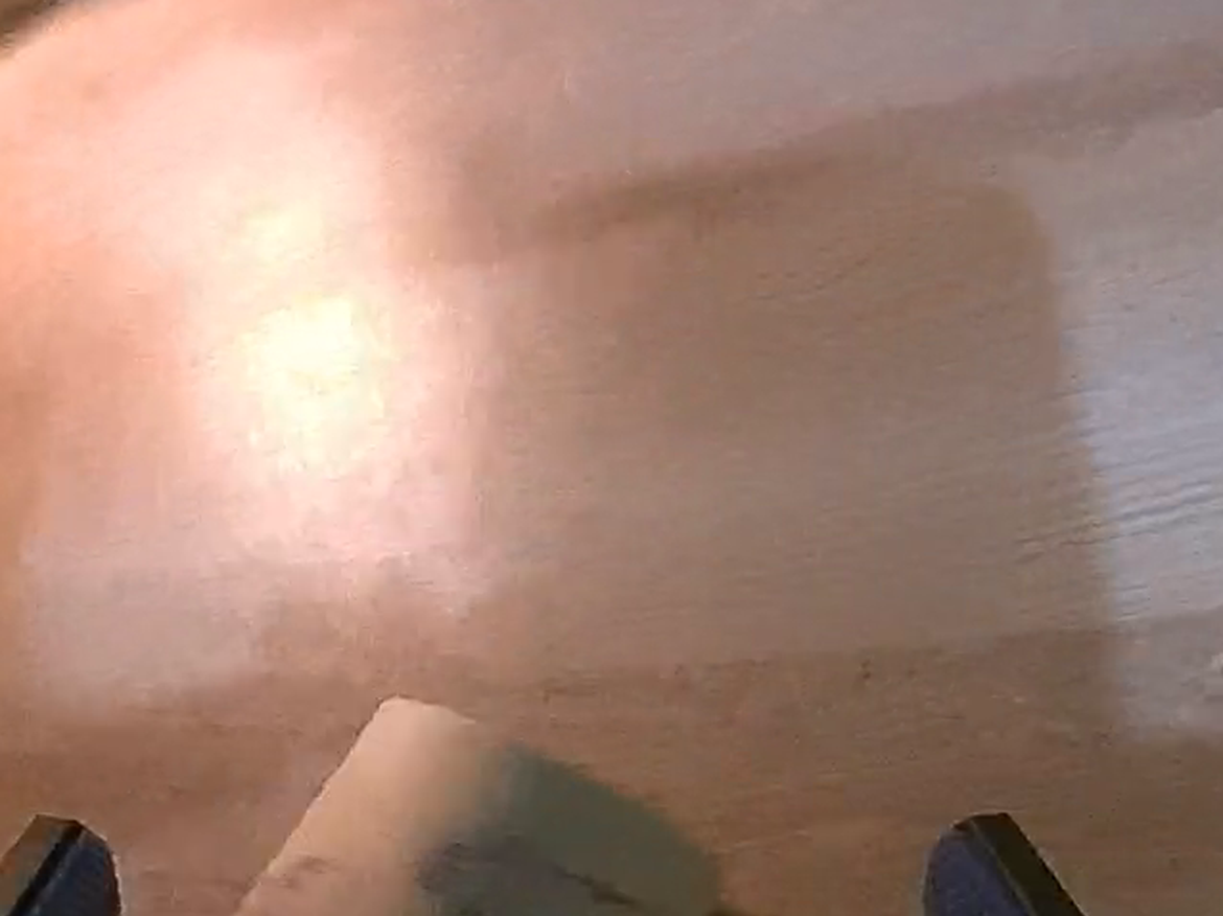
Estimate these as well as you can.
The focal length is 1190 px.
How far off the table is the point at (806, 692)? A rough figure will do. approximately 0 cm
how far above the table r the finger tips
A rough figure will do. approximately 5 cm
